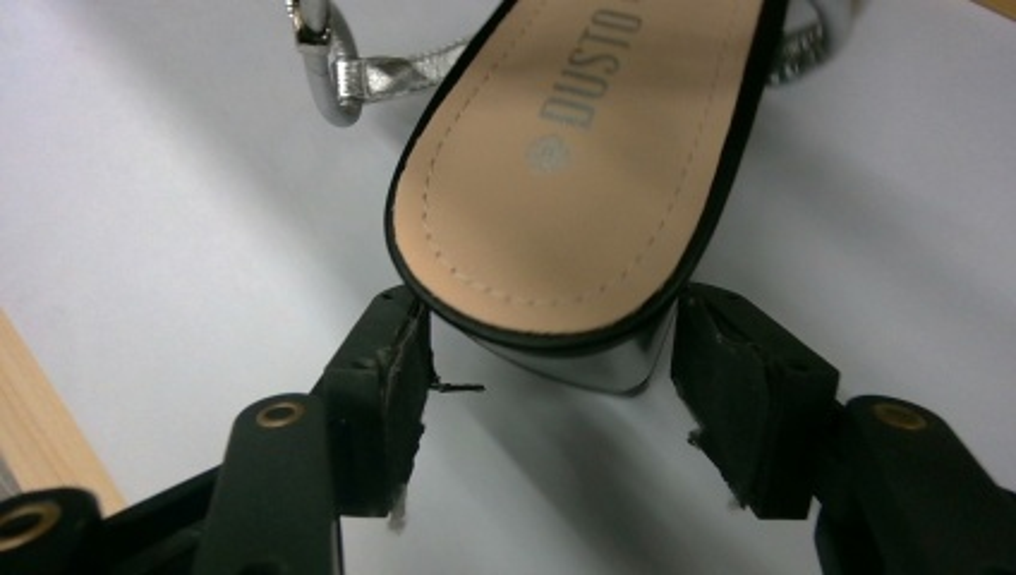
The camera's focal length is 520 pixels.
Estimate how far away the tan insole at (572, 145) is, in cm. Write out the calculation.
Actual span ~ 4.9 cm
Opposite edges: (443, 102), (707, 190)
Apparent span = sqrt((707 - 443)**2 + (190 - 102)**2) = 278 px
Depth = focal length * actual span / apparent span = 520 * 4.9 / 278 = 9.2 cm
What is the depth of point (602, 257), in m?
0.091
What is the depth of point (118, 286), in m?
0.150
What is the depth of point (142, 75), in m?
0.174
